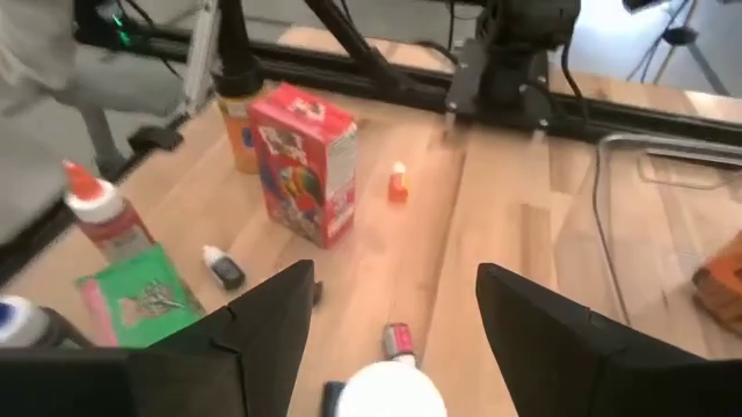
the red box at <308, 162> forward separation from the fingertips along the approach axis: 17.4 centimeters
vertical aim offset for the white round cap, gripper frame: 7.0 centimeters down
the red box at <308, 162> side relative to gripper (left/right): left
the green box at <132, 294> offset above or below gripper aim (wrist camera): 3.7 centimeters down
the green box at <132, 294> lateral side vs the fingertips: left
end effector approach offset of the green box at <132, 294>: 4.5 centimeters
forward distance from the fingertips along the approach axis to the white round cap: 2.4 centimeters
